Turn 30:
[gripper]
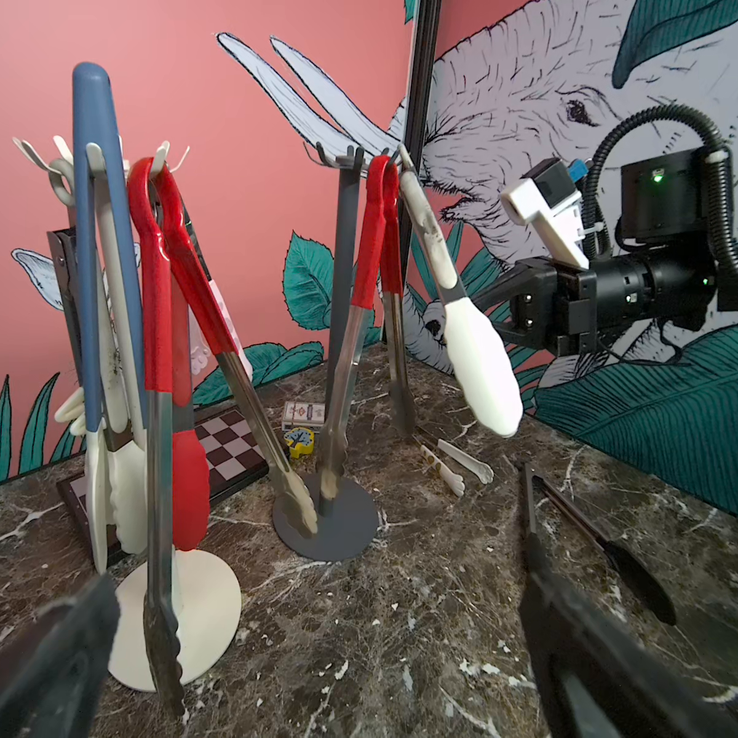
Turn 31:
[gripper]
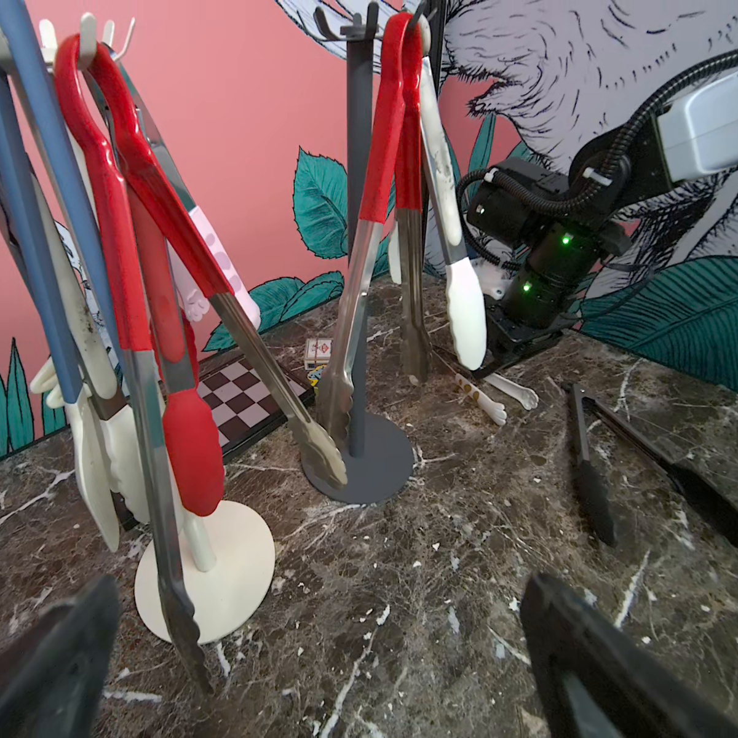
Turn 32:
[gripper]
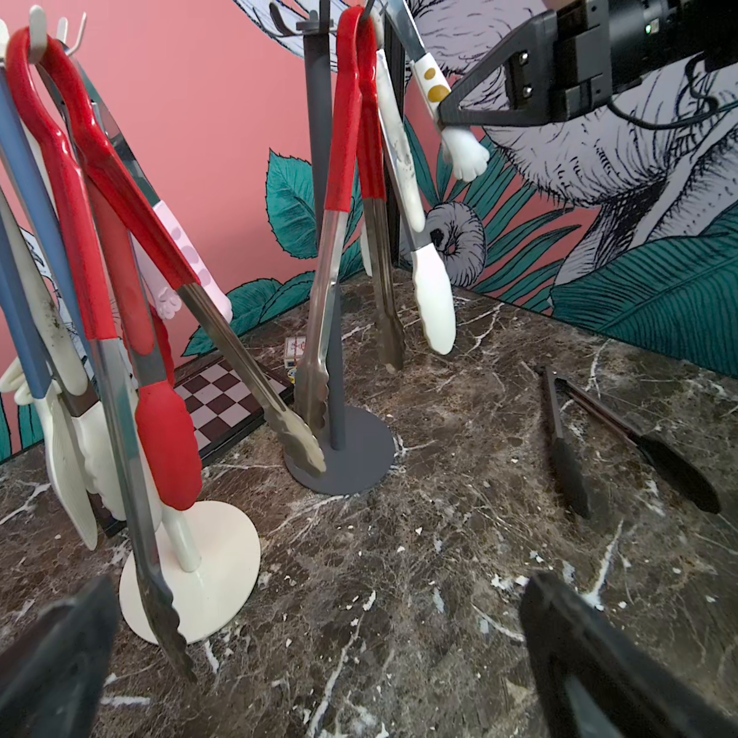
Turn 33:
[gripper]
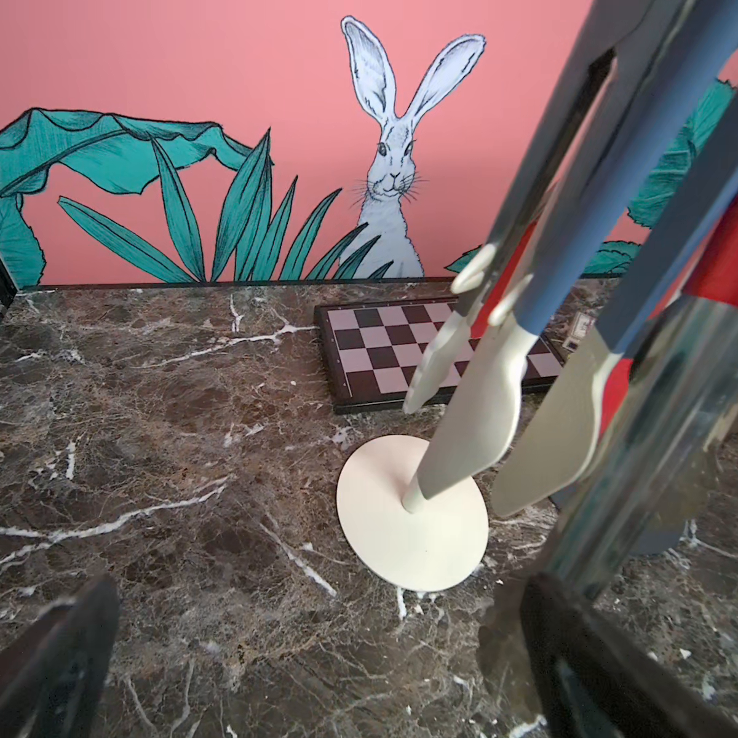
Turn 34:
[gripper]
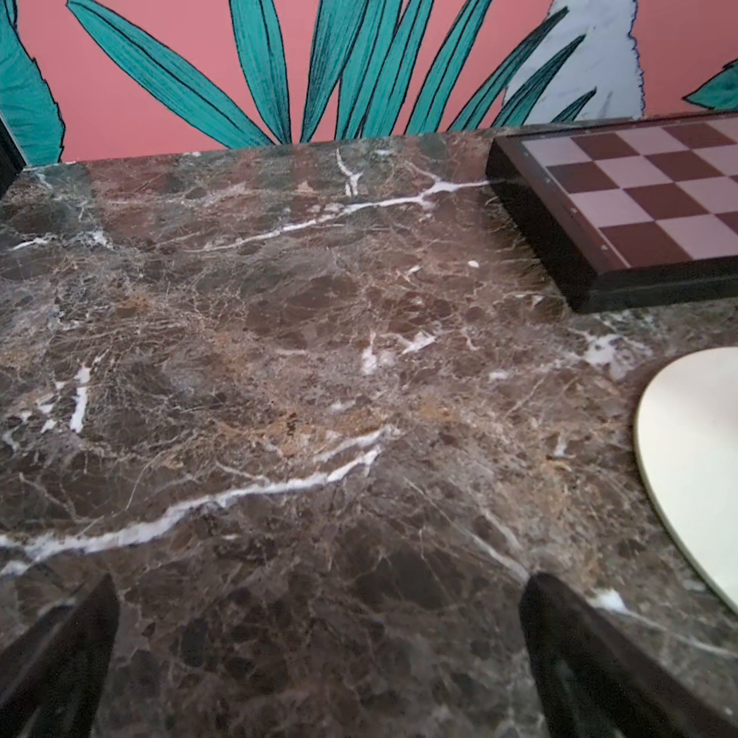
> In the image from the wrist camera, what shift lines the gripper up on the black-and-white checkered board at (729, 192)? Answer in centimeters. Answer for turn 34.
right: 23.8 centimetres / up: 6.0 centimetres
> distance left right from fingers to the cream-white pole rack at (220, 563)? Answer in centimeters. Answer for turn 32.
left: 9.5 centimetres
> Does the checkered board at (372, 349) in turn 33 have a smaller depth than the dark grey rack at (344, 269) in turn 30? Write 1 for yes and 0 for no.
0
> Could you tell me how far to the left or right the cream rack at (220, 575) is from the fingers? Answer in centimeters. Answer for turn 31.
left: 9.3 centimetres
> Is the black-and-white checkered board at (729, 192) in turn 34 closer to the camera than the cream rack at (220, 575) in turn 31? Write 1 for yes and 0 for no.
1
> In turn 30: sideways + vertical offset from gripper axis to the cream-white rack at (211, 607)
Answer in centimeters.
left: 10.8 centimetres / down: 32.9 centimetres
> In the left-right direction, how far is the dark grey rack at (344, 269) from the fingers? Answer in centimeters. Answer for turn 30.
right: 2.9 centimetres
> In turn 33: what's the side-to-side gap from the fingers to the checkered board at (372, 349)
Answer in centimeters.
right: 6.8 centimetres
